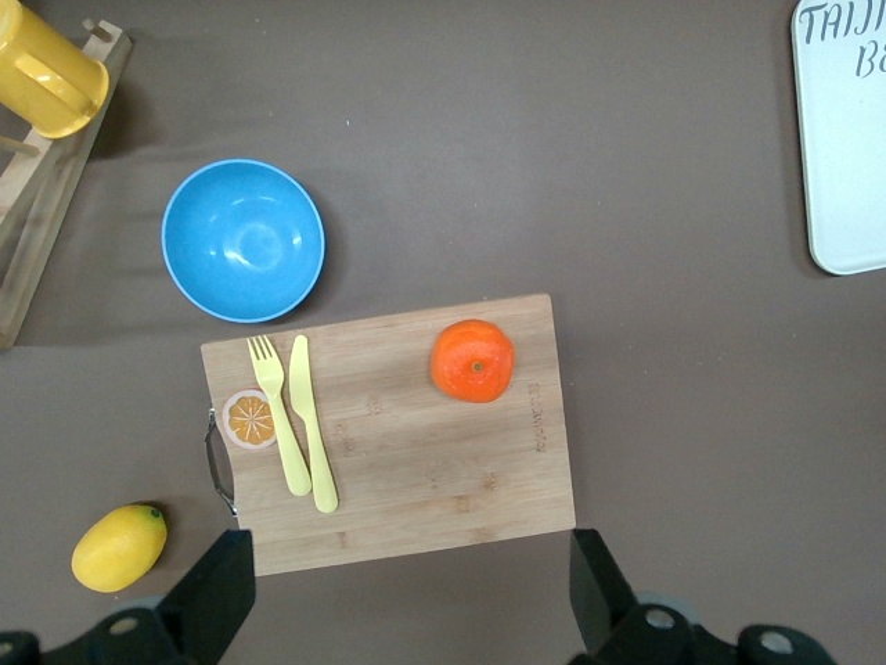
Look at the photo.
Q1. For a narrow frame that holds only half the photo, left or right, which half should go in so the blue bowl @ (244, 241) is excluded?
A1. right

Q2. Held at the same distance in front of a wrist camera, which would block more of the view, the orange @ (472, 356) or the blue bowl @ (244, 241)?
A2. the blue bowl

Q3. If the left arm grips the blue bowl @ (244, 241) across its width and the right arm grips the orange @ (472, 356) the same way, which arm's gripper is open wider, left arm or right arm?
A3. left arm

